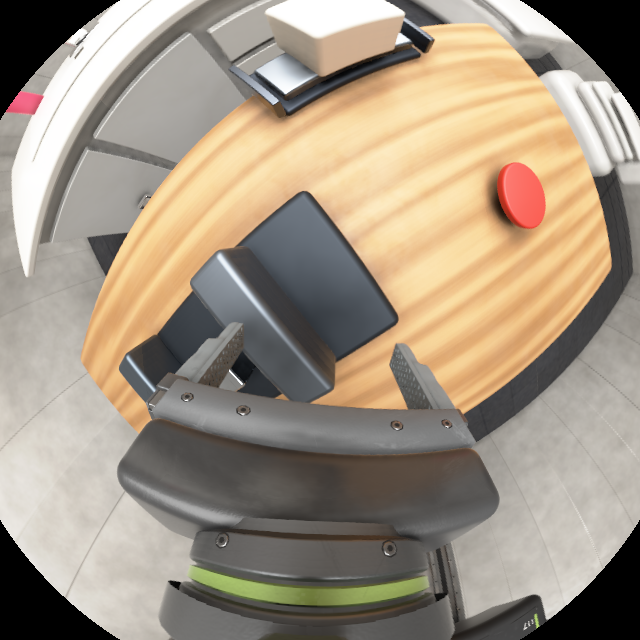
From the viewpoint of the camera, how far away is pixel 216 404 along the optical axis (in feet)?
0.215

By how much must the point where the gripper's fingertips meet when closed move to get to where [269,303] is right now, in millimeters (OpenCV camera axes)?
(-42, -32, 25)

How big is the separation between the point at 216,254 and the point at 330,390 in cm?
15.6

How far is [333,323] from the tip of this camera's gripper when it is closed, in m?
0.092

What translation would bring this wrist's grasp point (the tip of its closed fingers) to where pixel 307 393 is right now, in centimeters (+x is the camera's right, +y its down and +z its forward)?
(-1.1, 5.0, 4.3)

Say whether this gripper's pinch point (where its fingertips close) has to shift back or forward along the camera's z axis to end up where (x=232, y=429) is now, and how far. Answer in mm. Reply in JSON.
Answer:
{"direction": "back", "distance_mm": 105}

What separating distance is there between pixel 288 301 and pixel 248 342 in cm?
6.3

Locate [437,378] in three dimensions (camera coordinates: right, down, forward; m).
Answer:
(0.172, 0.085, 0.294)

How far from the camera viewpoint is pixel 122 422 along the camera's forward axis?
0.856 meters

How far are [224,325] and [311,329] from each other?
92 mm

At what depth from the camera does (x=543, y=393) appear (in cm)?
126.0

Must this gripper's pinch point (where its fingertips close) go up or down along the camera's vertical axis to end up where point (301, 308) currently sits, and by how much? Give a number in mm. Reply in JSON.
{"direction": "up", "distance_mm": 31}

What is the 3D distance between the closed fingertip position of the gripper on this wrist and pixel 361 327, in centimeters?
10.1

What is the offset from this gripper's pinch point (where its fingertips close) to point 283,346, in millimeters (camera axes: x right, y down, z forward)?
(-30, 4, 27)

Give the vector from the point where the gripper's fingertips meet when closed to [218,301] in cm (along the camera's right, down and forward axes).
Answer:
(-8.6, -3.4, 1.7)

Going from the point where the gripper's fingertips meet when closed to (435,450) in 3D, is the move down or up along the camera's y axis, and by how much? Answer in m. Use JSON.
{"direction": "down", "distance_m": 0.024}

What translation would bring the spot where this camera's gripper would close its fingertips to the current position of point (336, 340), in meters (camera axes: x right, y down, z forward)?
(0.020, 0.005, 0.097)

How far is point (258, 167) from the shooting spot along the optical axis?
0.709 feet

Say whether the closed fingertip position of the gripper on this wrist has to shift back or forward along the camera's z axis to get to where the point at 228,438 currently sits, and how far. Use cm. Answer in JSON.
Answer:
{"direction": "back", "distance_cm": 10.8}

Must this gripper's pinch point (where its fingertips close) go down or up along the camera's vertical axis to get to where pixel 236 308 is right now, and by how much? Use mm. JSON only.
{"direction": "up", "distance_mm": 28}
